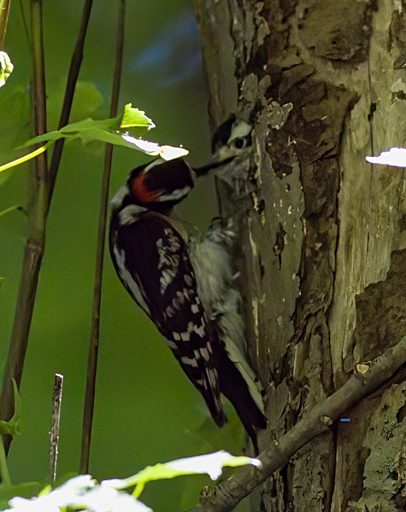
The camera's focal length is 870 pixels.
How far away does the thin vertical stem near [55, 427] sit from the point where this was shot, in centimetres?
44.7 centimetres

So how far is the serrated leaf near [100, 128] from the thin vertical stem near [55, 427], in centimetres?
15.6 centimetres

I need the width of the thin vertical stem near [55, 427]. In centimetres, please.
0.4 centimetres

